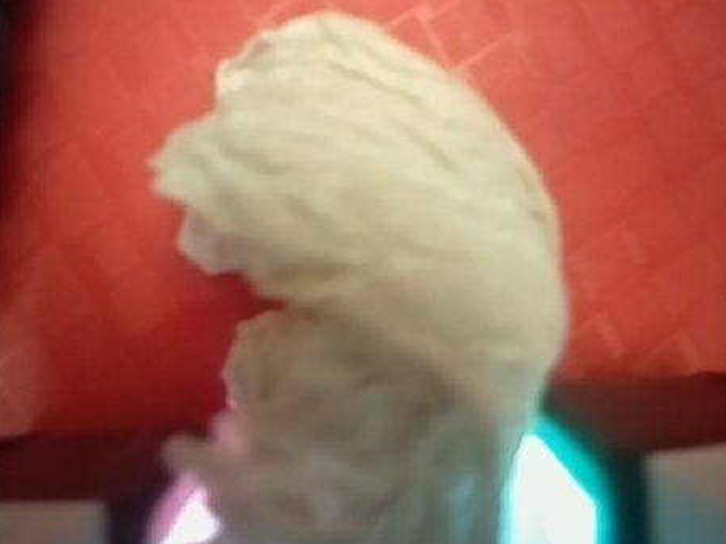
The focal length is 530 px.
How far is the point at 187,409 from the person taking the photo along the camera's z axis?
6.8 cm

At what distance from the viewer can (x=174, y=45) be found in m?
0.062

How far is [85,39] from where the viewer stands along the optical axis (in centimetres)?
6.1

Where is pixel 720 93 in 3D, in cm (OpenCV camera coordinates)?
(5.1, -2.5, 7.0)

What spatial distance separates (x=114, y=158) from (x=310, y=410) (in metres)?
0.039

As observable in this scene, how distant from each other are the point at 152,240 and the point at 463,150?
0.130ft

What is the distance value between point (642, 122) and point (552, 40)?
0.055ft

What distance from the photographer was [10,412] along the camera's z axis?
6.6cm

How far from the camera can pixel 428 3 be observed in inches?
2.52

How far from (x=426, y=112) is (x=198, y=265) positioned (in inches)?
1.30

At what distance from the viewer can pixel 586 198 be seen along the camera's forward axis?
0.070 meters

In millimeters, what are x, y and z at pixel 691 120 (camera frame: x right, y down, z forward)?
(46, -21, 70)

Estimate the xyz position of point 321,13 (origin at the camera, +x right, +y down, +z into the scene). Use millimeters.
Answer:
(-5, -31, 62)

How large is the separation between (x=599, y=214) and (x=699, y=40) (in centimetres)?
2.9

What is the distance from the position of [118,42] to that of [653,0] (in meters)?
0.070

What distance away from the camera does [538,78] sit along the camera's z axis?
0.067 meters

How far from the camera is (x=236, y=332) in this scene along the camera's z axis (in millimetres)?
65

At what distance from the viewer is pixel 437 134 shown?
0.060 meters
